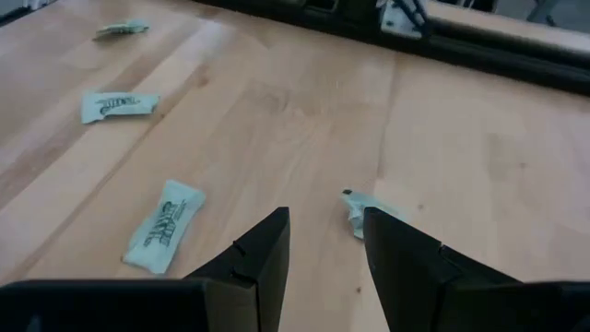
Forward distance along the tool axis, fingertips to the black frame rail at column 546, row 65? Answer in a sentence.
In the gripper's forward direction, the gap from the tips to the black frame rail at column 546, row 65 measures 27.3cm.
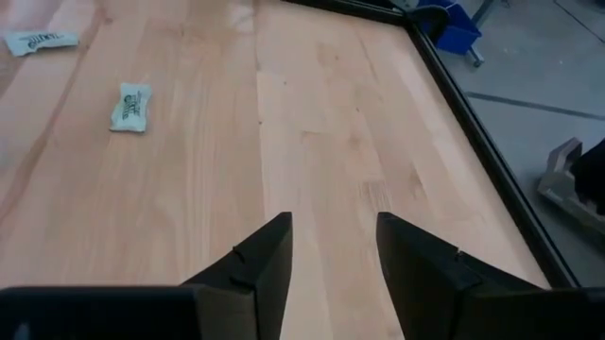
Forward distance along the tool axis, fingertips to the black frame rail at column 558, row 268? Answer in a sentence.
In the gripper's forward direction, the gap from the tips to the black frame rail at column 558, row 268 measures 16.9cm.
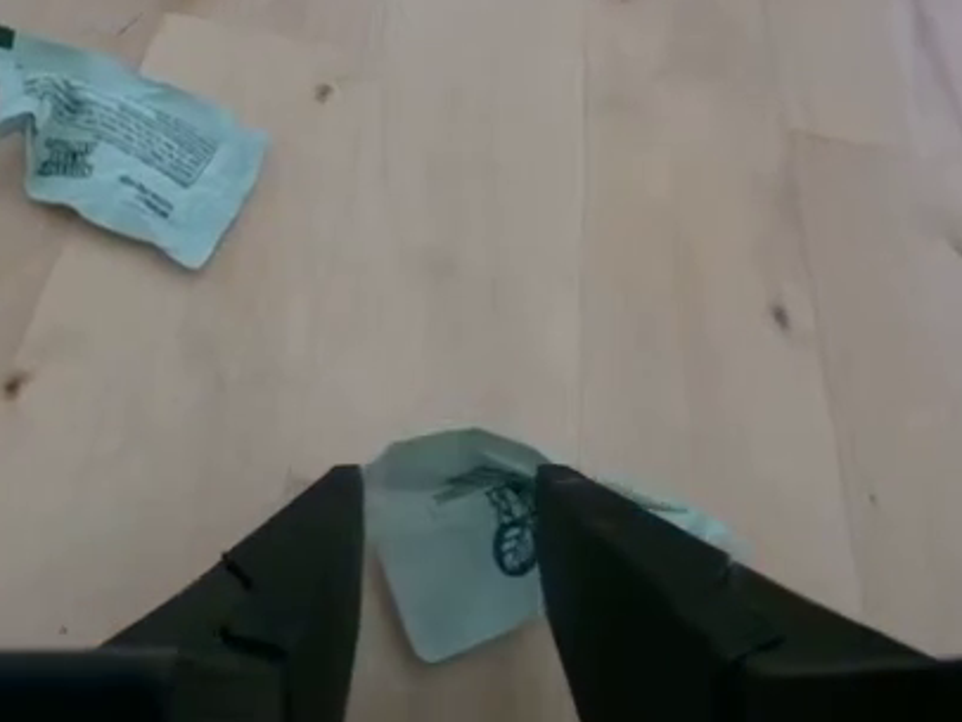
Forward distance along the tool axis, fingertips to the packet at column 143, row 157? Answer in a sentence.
In the gripper's forward direction, the gap from the tips to the packet at column 143, row 157 measures 4.6cm.
